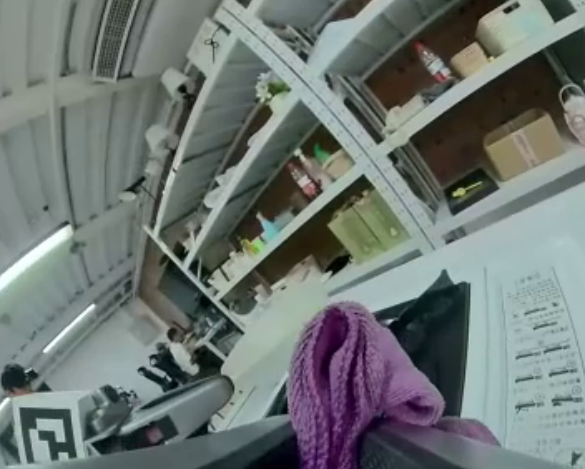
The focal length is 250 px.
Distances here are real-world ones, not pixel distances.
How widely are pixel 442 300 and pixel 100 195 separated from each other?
11.828 feet

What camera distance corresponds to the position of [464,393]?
0.099 m

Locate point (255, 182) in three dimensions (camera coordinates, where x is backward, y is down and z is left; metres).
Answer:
(-1.846, -0.376, 0.268)

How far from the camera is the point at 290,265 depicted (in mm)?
2508

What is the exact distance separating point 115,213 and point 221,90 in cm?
268.0

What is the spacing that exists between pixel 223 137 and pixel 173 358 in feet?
11.238

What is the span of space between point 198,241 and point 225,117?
0.938 metres

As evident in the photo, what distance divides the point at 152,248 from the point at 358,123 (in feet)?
13.090

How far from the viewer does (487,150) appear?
0.819 meters

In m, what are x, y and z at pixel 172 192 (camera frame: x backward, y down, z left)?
(-1.921, -0.345, 0.922)

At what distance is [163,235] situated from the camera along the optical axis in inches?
96.66

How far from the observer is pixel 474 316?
14.0cm

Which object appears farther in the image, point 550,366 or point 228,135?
point 228,135

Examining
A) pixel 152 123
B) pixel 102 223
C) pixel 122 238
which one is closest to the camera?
pixel 152 123

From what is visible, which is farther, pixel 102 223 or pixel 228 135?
pixel 102 223

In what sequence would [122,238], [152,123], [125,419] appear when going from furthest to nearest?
[122,238] > [152,123] > [125,419]

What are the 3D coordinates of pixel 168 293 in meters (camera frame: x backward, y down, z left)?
(-3.267, 0.744, 1.708)

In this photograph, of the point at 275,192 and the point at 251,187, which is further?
the point at 275,192

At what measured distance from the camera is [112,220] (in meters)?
3.164

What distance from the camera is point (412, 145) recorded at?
1.432 metres

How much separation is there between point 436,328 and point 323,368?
127 mm

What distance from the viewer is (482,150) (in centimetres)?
124.5

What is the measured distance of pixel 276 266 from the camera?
8.619 feet
